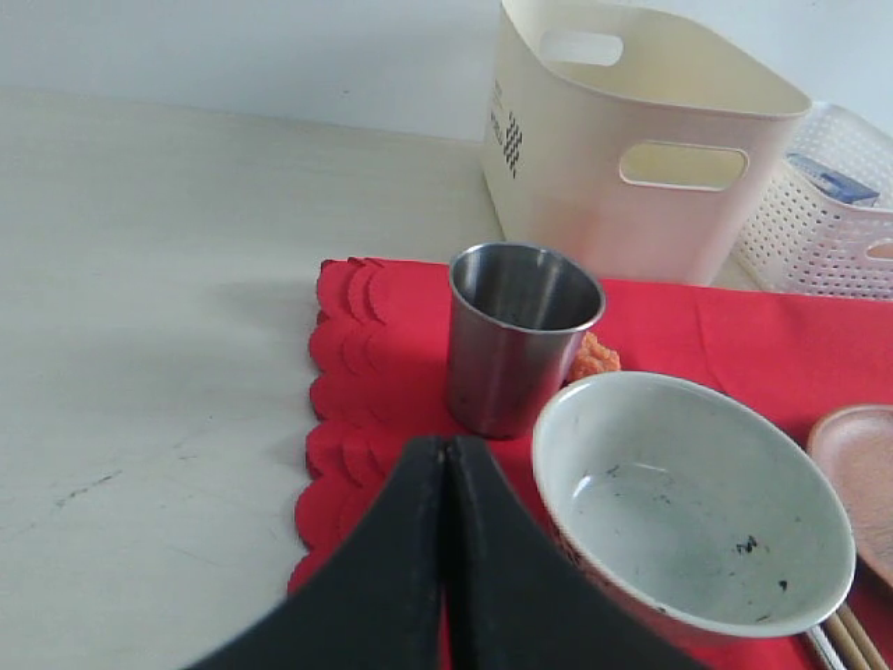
Q1. How much jaw opening does the cup near 525,306 require?
A1. 6.0 centimeters.

Q2. Tell me the actual length of the cup near 525,306.
A2. 9.5 centimeters.

Q3. depth from camera for the cup near 525,306
A3. 35.8 centimeters.

